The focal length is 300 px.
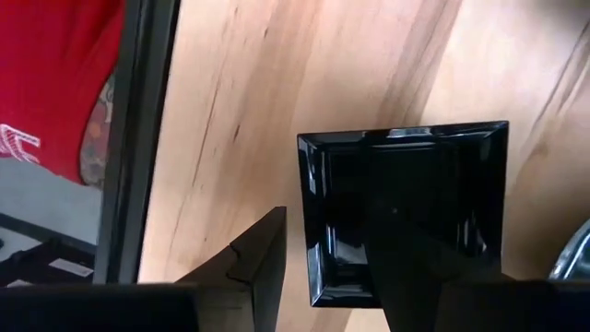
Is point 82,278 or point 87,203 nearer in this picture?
point 82,278

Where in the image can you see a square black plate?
(406, 221)

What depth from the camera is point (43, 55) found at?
270 mm

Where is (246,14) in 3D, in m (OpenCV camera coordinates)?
(-0.019, -0.054, 0.106)

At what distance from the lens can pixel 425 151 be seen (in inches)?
3.85

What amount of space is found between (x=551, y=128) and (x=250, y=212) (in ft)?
0.365

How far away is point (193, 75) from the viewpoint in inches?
4.48

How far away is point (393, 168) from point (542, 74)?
0.185 ft

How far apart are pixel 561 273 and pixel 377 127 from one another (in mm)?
71

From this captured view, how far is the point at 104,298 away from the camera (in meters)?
0.034

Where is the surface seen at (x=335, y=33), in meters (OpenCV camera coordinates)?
(0.012, -0.046, 0.103)

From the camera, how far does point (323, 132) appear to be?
0.111 m

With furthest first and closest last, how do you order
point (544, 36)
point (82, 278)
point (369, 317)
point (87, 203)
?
point (87, 203) → point (82, 278) → point (369, 317) → point (544, 36)

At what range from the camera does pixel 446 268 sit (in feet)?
0.202

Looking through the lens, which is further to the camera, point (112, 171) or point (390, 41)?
point (112, 171)

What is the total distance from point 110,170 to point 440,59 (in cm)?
13.5

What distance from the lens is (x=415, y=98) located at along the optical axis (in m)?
0.103

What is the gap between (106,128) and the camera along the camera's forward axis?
0.270 metres
